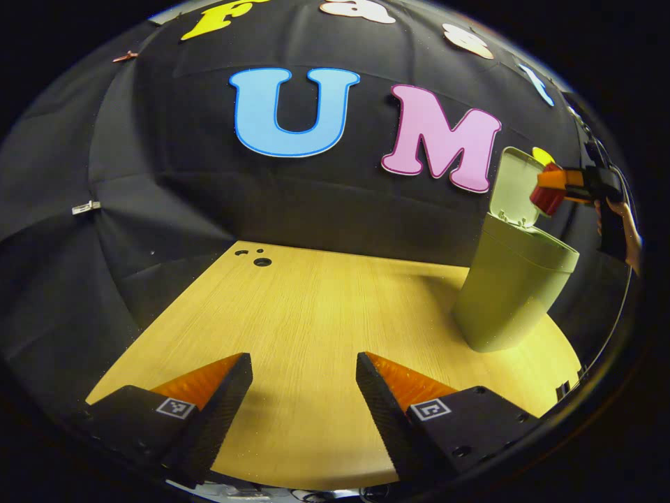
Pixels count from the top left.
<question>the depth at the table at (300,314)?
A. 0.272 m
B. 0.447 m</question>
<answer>B</answer>
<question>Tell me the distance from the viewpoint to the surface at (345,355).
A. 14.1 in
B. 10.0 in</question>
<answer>A</answer>
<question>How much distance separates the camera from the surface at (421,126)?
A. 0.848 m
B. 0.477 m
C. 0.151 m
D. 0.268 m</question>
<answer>B</answer>
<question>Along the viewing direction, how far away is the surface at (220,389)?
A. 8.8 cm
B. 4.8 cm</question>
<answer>A</answer>
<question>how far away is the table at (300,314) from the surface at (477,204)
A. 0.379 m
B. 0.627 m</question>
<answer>B</answer>
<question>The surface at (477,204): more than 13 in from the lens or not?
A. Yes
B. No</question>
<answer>A</answer>
